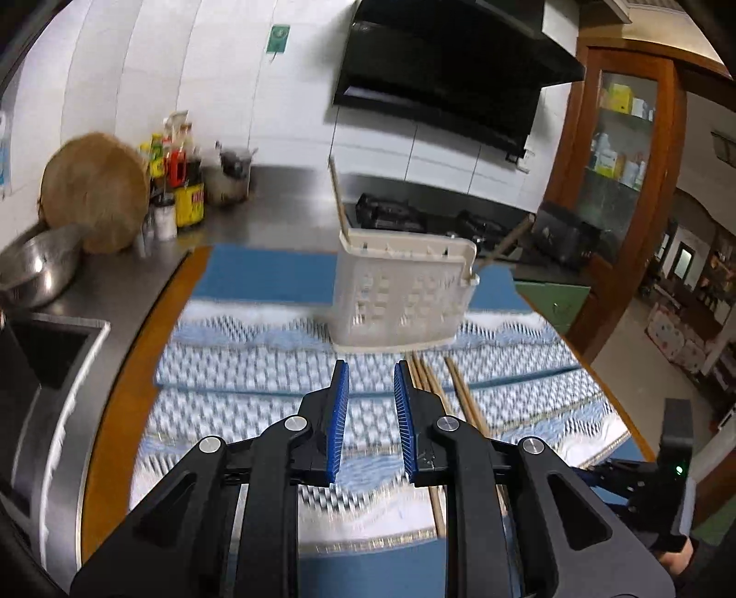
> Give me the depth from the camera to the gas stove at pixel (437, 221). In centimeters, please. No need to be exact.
111
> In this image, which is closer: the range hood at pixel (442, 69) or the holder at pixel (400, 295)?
holder
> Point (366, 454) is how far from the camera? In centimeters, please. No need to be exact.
25
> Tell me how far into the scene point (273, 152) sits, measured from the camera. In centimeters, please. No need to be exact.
95
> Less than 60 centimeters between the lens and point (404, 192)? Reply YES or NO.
NO.
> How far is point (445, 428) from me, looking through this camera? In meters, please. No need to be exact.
0.08
